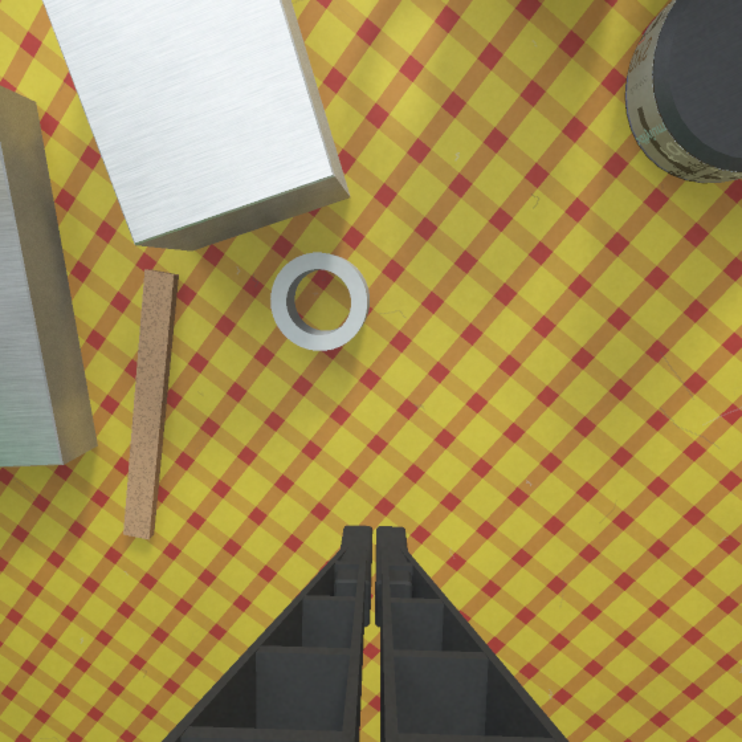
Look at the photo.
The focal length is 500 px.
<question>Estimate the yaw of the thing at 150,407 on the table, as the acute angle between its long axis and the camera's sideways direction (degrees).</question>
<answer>Approximately 80°.</answer>
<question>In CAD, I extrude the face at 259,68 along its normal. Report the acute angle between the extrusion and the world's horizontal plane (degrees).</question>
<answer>Approximately 90°.</answer>
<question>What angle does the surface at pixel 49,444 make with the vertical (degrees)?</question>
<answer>Approximately 89°.</answer>
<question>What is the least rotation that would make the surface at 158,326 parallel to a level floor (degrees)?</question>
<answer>Approximately 0°.</answer>
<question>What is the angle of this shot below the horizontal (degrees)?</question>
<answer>Approximately 78°.</answer>
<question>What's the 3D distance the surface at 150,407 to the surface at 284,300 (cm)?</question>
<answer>Approximately 10.0 cm.</answer>
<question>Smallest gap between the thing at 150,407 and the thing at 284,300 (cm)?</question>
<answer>Approximately 5.5 cm.</answer>
